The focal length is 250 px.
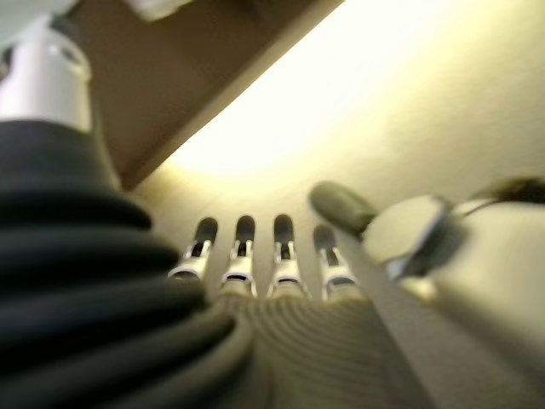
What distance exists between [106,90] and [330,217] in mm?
342

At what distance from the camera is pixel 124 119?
0.901 feet

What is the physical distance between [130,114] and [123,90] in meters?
0.02

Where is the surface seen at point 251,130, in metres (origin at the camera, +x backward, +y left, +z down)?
(-0.414, -0.002, -0.124)

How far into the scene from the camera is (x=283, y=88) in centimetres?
39.0

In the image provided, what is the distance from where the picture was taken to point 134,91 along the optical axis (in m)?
0.26

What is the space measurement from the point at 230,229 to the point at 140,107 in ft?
0.82

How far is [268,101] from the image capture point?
0.40 m

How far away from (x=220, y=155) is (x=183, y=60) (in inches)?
7.48

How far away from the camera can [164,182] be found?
46.1 cm

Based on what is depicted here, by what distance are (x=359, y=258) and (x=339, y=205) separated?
0.10 metres

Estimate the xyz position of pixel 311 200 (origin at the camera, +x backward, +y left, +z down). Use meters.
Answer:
(-0.415, -0.100, -0.011)

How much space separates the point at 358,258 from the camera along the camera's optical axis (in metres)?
0.42

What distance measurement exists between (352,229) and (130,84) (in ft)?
1.16

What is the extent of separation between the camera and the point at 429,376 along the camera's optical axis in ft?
1.39

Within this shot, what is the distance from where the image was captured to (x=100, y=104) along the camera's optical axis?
0.870 ft

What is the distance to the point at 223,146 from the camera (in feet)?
1.41

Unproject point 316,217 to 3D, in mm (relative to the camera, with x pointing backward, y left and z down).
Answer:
(-421, -110, 17)
